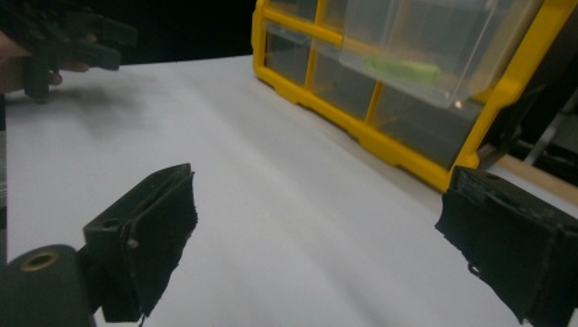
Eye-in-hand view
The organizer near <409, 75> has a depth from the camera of 23.6 cm.
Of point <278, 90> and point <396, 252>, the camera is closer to point <396, 252>.
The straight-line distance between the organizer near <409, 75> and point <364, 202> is 13.0 cm.
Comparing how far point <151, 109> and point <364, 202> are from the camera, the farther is point <151, 109>.
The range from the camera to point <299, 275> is 22.4 cm.
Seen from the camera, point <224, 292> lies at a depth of 20.7 cm.
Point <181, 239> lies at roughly 8.9 cm from the camera.
